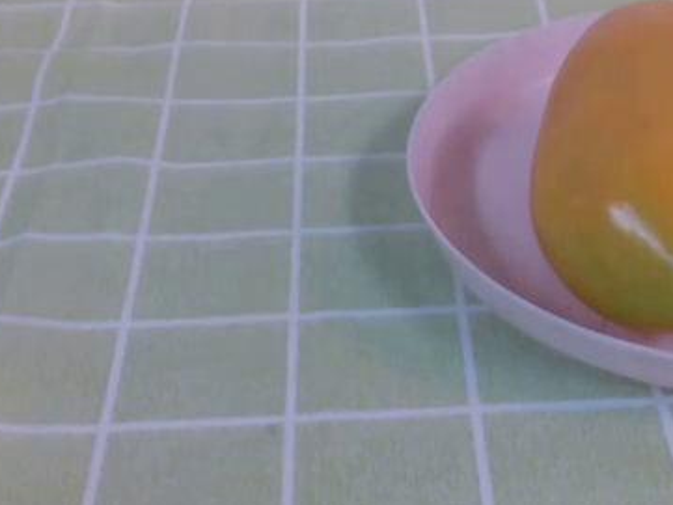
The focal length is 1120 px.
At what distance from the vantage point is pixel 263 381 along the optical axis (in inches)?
11.83

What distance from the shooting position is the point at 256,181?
0.374 meters

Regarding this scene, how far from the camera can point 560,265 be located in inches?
11.35

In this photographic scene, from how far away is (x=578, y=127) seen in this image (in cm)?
29.4

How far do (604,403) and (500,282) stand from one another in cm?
5.1

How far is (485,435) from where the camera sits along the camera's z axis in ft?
0.917

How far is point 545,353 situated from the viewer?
30.0 cm

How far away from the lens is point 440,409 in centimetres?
28.8

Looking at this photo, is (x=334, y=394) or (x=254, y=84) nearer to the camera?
(x=334, y=394)

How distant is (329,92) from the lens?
415 millimetres

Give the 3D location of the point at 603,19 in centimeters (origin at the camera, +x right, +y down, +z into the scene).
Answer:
(7.8, -6.8, 33.3)

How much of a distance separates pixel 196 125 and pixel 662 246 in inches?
7.61

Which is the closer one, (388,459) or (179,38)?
(388,459)

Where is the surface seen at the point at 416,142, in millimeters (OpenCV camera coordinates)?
(25, -34, 353)

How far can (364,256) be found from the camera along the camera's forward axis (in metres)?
0.339

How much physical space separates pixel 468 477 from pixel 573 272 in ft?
0.192

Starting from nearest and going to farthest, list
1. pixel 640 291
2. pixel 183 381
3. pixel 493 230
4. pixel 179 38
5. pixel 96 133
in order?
1. pixel 640 291
2. pixel 183 381
3. pixel 493 230
4. pixel 96 133
5. pixel 179 38

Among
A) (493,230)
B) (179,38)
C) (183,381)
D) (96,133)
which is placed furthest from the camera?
(179,38)

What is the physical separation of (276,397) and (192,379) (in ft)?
0.081

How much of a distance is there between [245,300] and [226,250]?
0.025 metres

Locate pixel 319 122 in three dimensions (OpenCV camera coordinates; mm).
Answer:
(-6, -46, 400)

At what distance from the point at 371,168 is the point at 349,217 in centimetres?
2.7

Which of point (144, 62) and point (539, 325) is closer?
point (539, 325)
